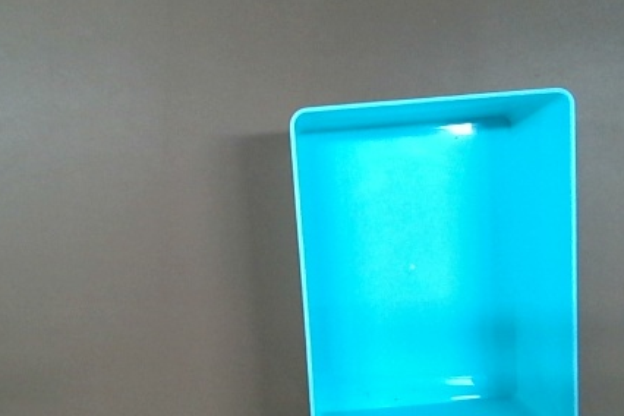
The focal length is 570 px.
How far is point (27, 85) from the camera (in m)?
0.572
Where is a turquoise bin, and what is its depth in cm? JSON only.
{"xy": [437, 201], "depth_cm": 58.4}
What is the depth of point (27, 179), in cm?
58.3
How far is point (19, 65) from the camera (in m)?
0.569
